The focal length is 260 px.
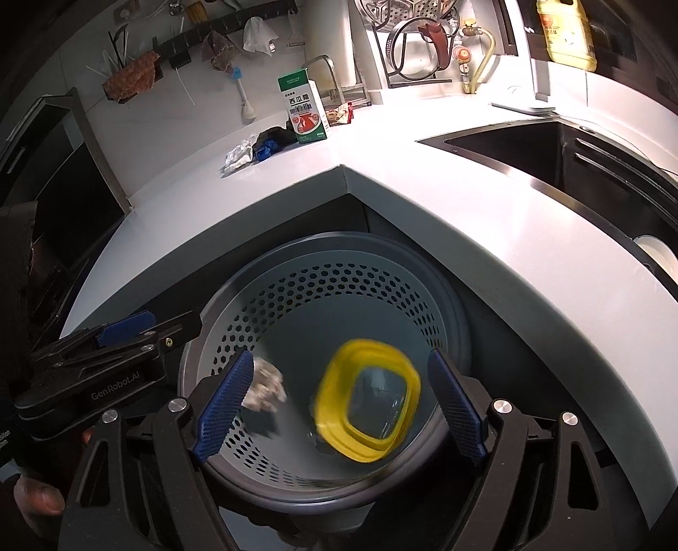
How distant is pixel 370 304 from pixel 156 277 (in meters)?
0.262

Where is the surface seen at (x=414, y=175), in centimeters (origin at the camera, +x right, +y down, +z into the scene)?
(6.3, -9.7, 20.1)

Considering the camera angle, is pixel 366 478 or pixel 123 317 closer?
pixel 366 478

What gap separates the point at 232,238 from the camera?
260 mm

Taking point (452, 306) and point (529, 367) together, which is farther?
point (452, 306)

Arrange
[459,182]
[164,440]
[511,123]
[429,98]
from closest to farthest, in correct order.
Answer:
[164,440]
[459,182]
[511,123]
[429,98]

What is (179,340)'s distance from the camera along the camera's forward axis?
0.137 meters

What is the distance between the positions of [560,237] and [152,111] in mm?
902

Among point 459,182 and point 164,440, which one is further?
point 459,182

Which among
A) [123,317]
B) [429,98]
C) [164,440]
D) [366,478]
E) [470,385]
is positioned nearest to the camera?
[164,440]

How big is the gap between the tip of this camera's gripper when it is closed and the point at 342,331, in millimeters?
251

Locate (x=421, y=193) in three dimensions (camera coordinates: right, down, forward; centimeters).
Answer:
(6.0, -7.2, 17.8)

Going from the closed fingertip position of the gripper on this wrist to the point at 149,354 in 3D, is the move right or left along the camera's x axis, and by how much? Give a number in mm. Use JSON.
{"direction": "left", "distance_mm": 86}

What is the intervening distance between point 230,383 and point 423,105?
602 millimetres

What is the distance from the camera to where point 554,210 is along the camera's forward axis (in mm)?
130

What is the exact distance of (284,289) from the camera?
0.320 meters

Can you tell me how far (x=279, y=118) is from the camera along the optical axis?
0.662 meters

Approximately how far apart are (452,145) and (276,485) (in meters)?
0.383

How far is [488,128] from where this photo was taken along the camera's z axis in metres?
0.270

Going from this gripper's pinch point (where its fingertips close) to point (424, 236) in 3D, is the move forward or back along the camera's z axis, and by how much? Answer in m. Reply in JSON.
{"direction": "forward", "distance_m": 0.051}

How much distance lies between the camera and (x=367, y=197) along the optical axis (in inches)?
9.56

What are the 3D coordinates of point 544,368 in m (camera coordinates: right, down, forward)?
(0.123, 0.048, 0.116)

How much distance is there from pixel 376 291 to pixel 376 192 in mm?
128

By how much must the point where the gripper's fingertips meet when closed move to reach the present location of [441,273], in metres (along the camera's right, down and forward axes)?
(0.083, -0.050, 0.076)

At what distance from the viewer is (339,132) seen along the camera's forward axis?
37.2 cm

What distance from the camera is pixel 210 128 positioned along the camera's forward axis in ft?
1.964

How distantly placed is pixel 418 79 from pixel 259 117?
0.471 meters
